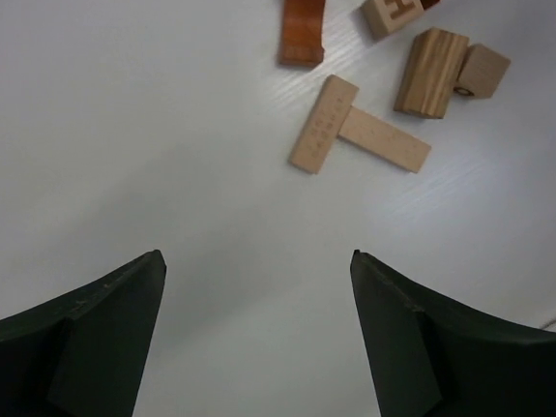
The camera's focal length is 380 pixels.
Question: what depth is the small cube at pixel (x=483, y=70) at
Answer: It's 278 mm away.

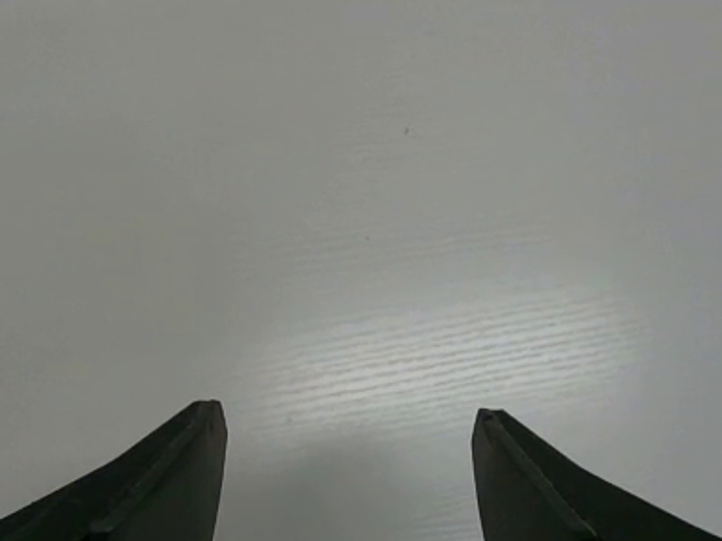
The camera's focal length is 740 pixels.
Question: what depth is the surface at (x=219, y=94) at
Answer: It's 398 mm away.

